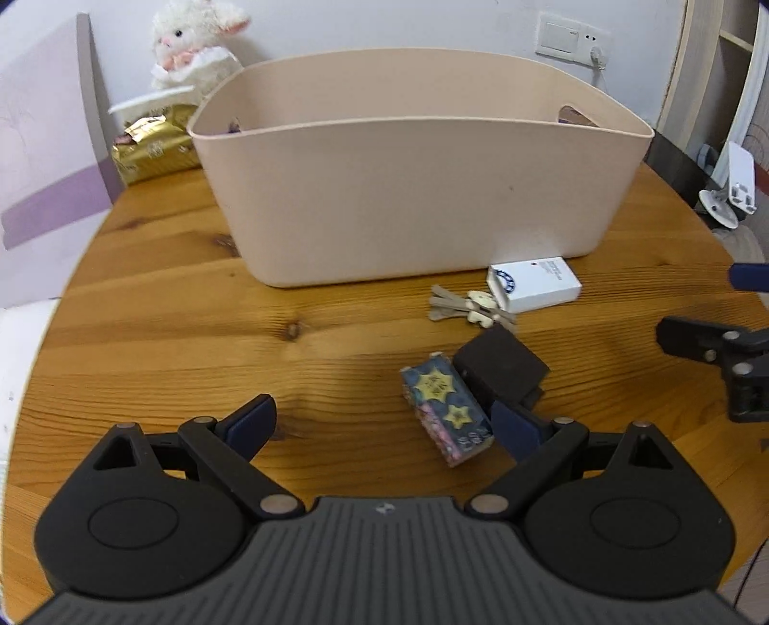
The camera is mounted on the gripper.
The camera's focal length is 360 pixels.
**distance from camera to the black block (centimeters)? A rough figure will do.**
17 centimetres

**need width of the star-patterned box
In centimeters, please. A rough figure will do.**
3 centimetres

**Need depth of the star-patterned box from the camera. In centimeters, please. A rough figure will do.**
16 centimetres

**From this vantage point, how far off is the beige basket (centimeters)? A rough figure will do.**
18 centimetres

